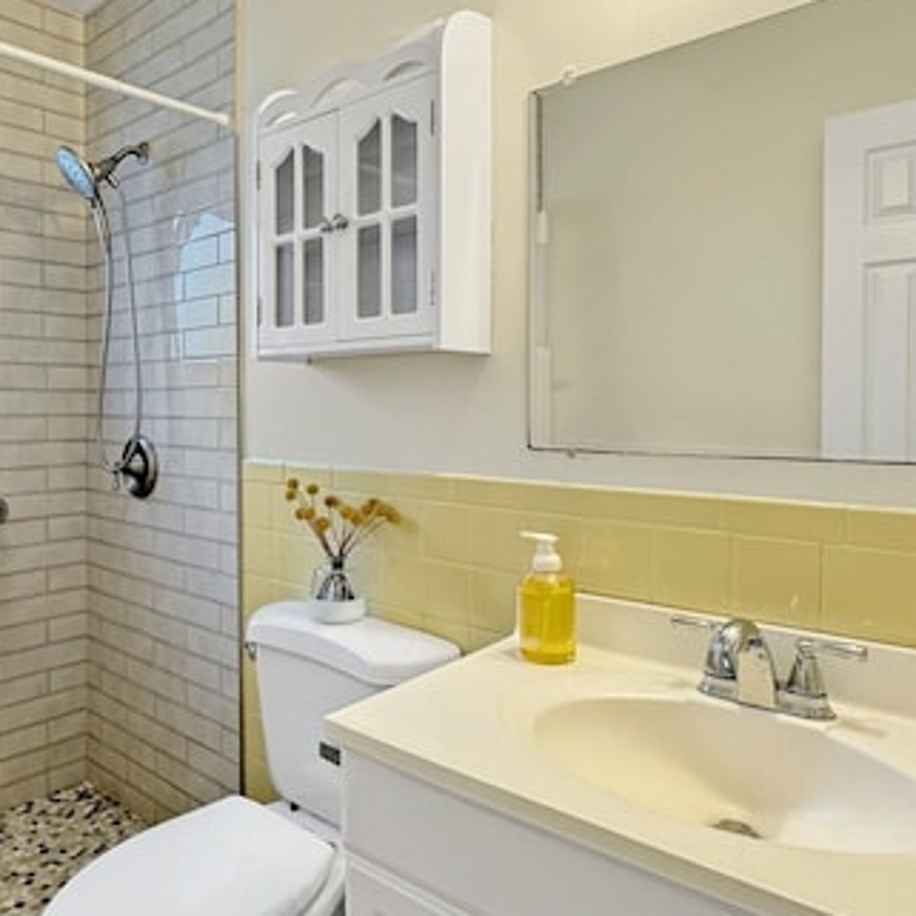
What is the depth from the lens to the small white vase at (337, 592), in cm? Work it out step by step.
Opposite edges: (337, 561), (337, 625)
Real span across the line of sight ≈ 12.6 cm
Span in pixels = 625 - 561 = 64 px
Focal length ≈ 770 px
Depth = focal length × real span / span in pixels = 770 × 12.6 / 64 = 151.6 cm
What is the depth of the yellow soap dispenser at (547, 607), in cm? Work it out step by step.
Opposite edges: (547, 533), (546, 664)
Real span across the line of sight ≈ 19.4 cm
Span in pixels = √((547 - 546)² + (664 - 533)²) = 131 px
Depth = focal length × real span / span in pixels = 770 × 19.4 / 131 = 114.0 cm
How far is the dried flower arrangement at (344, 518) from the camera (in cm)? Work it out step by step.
Opposite edges: (287, 479), (348, 560)
Real span across the line of sight ≈ 21.0 cm
Span in pixels = √((348 - 287)² + (560 - 479)²) = 101 px
Depth = focal length × real span / span in pixels = 770 × 21.0 / 101 = 160.1 cm
